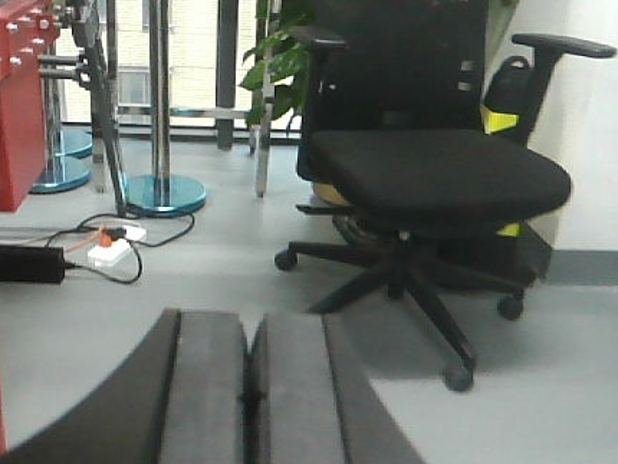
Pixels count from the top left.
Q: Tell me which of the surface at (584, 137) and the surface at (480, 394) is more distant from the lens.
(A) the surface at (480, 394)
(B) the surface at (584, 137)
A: (B) the surface at (584, 137)
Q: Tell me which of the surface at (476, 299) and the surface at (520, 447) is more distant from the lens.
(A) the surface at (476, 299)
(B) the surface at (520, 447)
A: (A) the surface at (476, 299)
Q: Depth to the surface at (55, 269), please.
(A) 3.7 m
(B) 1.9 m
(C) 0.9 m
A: (B) 1.9 m
